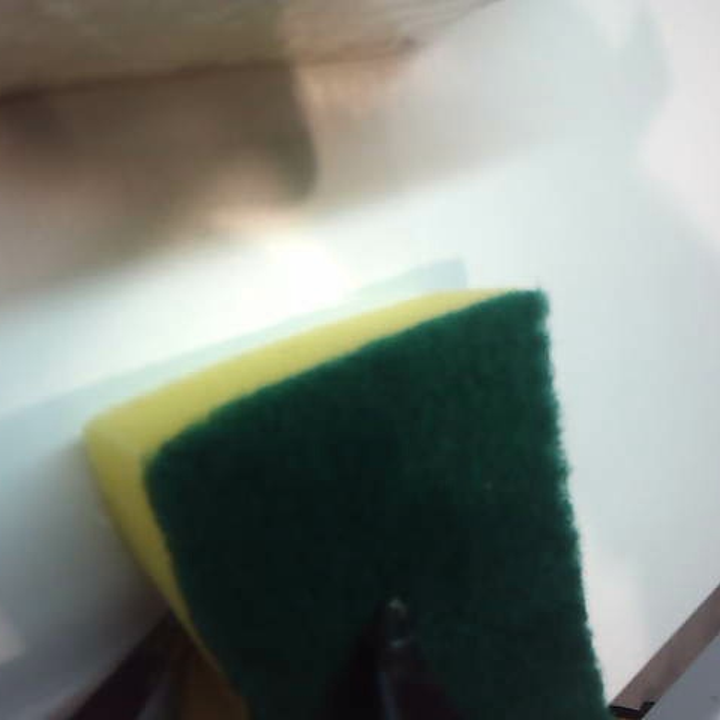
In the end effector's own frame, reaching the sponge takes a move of 0.4 inches to the right, 1.0 inches up and 0.3 inches forward.
